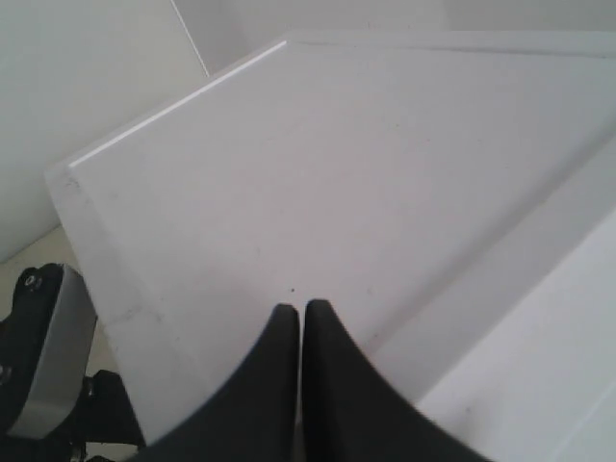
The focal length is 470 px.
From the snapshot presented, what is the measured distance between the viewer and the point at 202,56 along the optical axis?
909 millimetres

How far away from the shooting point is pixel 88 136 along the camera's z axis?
30.27 inches

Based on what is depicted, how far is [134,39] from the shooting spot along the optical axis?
0.797 m

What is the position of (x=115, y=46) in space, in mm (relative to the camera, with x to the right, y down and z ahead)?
(-310, -264, 773)

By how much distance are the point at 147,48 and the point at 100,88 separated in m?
0.113

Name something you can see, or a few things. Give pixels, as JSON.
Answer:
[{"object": "cabinet", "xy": [338, 174]}]

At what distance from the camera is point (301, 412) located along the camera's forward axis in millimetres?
106

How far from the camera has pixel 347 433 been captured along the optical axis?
0.065m

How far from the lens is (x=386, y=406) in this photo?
74mm

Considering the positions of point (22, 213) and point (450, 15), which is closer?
point (450, 15)

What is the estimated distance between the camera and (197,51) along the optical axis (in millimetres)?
904

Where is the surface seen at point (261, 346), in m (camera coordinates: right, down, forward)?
(-0.009, 0.027, 0.093)

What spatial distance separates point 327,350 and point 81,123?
77.5cm

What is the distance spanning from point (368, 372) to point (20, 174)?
78.0 centimetres

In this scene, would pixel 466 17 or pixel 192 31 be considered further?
pixel 192 31

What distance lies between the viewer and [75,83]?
73.9cm
